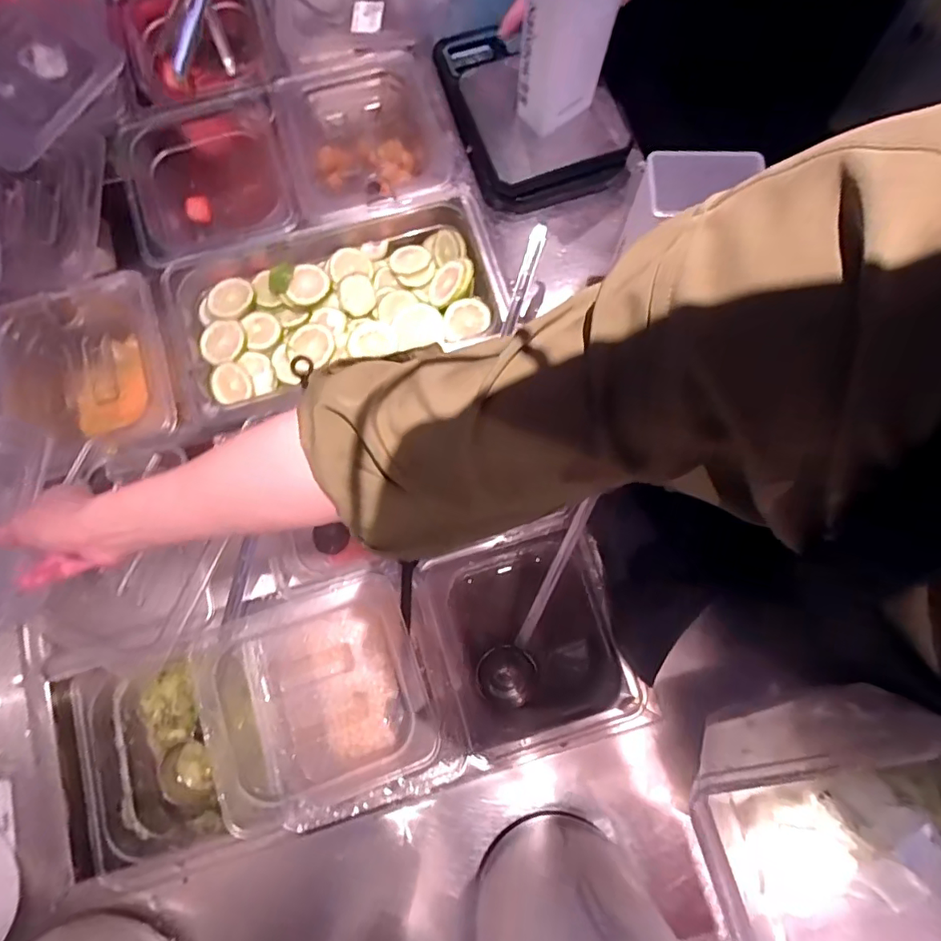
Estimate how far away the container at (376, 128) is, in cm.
57.9
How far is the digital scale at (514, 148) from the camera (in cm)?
53.8
